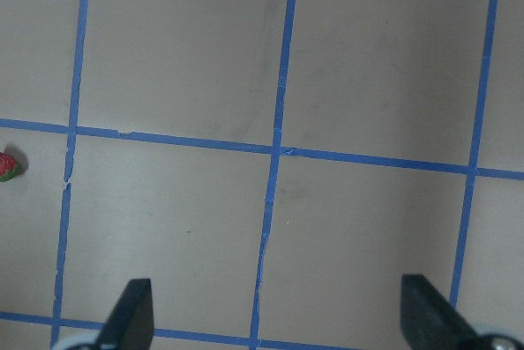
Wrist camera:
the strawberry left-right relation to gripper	Left
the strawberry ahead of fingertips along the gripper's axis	30cm
